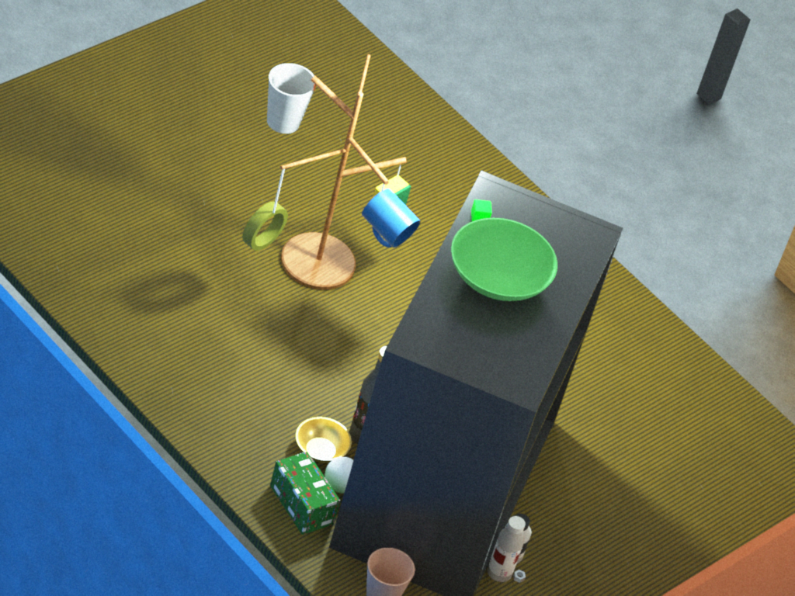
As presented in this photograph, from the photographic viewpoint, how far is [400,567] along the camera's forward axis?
5.26 metres

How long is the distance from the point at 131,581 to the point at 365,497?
0.45 metres

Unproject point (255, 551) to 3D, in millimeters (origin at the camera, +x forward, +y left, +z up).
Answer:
(6172, 296, -530)

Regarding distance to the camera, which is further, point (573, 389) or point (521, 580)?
point (573, 389)

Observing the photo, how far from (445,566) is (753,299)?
1.95 metres

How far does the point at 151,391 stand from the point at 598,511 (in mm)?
865

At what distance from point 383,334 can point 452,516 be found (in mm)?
652

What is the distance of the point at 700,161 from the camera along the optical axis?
7.28 meters

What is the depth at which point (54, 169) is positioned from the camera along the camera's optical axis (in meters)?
5.86

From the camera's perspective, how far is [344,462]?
5388mm

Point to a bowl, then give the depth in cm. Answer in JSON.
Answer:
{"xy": [323, 439], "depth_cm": 550.0}

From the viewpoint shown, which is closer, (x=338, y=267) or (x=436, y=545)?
(x=436, y=545)

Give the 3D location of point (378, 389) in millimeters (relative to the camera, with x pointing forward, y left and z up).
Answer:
(5018, 32, -156)

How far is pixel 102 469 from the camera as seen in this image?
5177 millimetres

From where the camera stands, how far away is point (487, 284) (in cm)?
509.9

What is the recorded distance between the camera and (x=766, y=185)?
727.0 cm

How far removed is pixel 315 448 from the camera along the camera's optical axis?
5.48 metres

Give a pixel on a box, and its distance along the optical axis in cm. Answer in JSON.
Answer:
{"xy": [304, 493], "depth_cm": 531.4}
